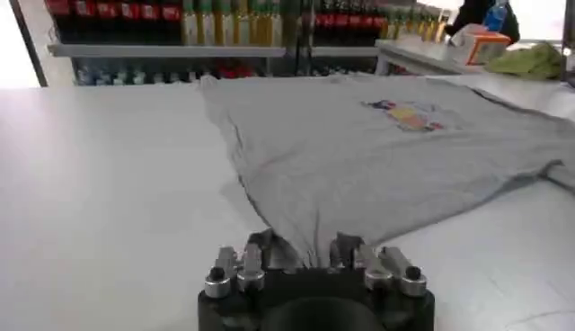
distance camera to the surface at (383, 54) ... 1328 mm
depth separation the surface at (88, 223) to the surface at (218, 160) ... 97 mm
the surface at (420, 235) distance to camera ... 257 mm
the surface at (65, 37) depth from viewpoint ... 1059 mm
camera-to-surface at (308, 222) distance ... 250 mm
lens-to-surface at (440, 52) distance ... 1159 mm
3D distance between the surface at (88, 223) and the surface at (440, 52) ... 1297 mm
